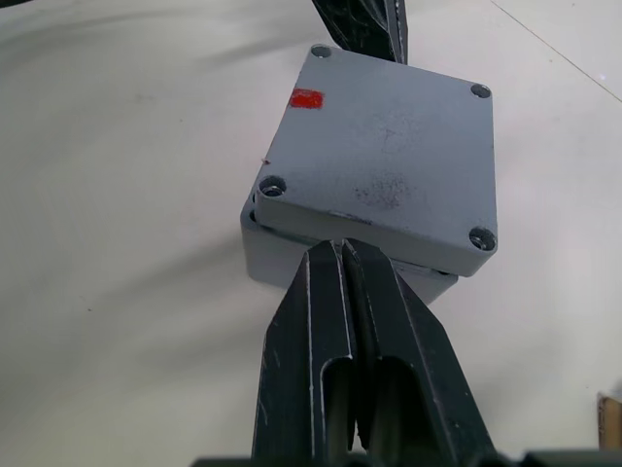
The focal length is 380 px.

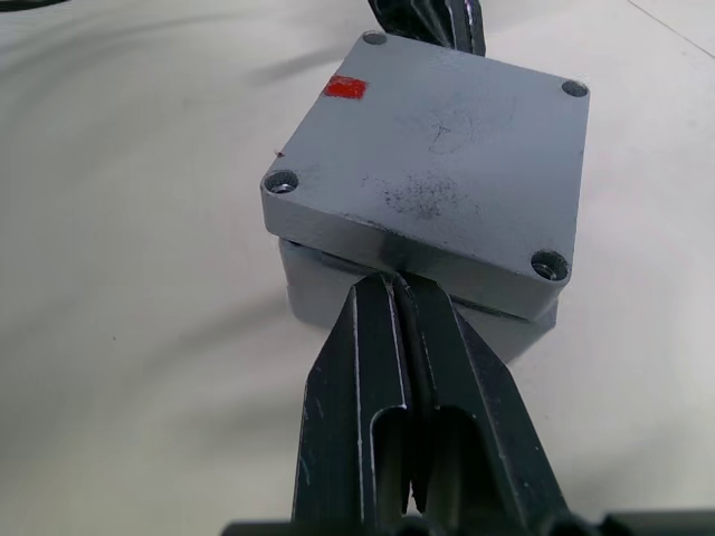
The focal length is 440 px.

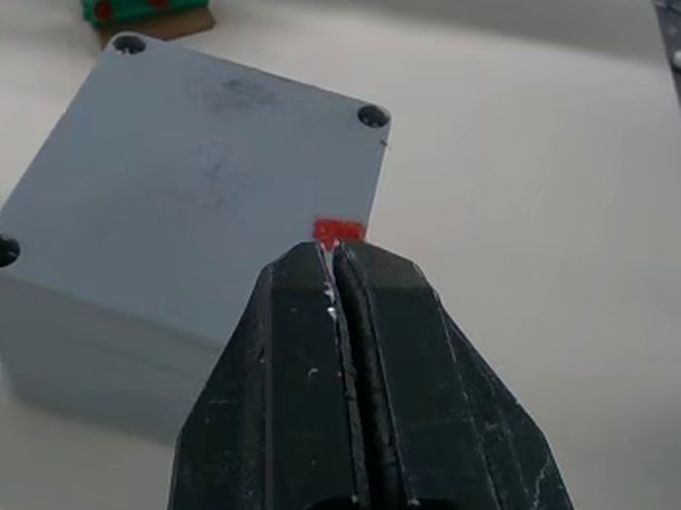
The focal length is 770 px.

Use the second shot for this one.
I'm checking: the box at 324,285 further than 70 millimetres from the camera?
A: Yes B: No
A
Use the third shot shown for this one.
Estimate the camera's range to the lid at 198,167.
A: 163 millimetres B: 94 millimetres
A
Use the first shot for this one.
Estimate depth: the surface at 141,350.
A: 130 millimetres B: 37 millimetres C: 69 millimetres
A
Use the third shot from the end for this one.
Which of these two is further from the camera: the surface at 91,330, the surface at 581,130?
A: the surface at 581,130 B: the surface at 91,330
A
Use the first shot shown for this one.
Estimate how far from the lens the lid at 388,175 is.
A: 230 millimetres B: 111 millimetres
B
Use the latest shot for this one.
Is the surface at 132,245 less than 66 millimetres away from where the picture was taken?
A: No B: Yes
A
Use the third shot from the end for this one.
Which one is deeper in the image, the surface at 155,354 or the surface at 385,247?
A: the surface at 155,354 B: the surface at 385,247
A
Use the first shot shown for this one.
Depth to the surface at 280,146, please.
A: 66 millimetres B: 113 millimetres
B
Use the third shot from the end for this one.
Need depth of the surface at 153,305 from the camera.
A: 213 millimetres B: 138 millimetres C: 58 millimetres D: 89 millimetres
B
